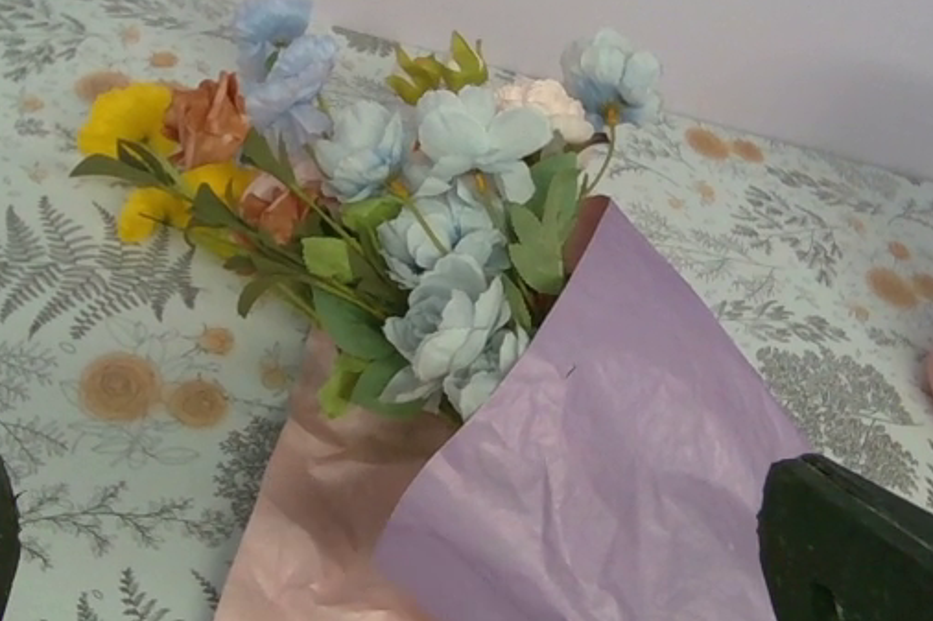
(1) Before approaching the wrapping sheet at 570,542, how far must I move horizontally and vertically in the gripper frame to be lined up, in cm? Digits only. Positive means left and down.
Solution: [-7.8, 19.8]
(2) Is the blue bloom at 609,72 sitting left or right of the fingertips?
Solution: right
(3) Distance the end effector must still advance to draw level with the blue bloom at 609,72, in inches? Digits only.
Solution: 14.4
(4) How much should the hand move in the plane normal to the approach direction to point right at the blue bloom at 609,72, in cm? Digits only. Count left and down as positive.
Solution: [-12.4, 4.7]
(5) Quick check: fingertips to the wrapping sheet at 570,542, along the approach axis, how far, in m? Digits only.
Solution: 0.175
